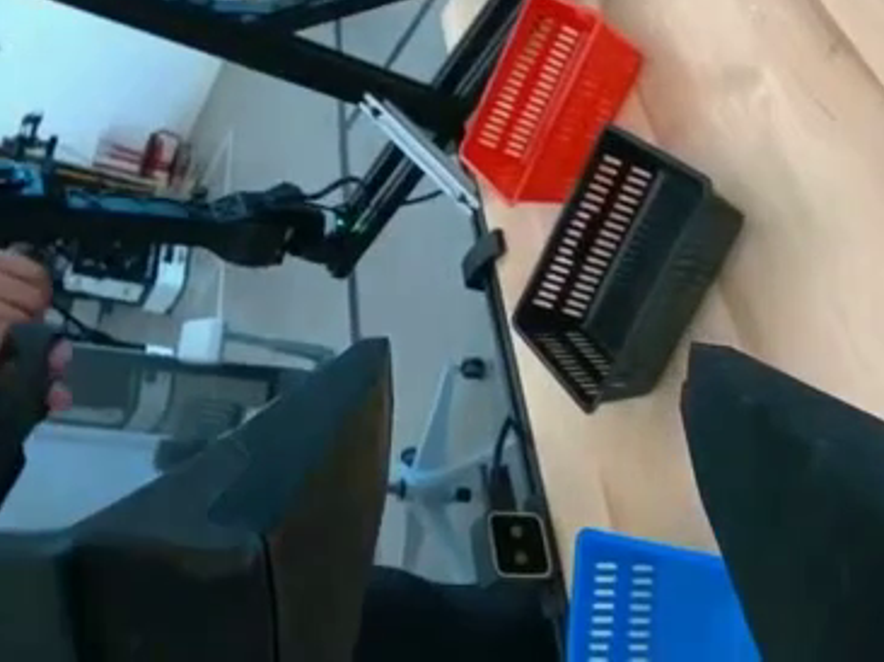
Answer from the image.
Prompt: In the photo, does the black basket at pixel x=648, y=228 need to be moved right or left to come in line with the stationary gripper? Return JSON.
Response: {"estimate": "left"}

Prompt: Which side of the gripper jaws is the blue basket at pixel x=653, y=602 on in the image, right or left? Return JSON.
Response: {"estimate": "right"}

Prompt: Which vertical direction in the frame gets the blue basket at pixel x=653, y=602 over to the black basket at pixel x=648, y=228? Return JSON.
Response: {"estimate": "up"}

